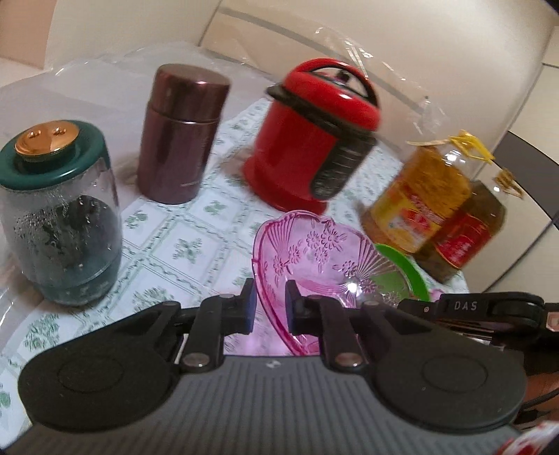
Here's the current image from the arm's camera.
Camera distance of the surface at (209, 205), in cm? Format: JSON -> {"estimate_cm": 41.3}
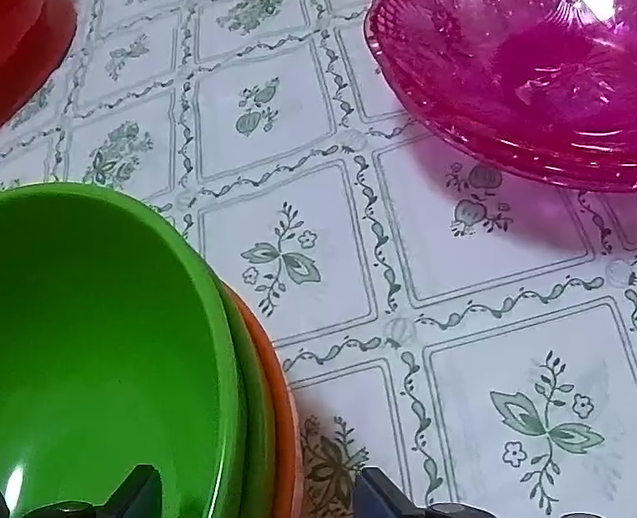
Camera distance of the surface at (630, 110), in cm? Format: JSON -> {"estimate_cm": 23.9}
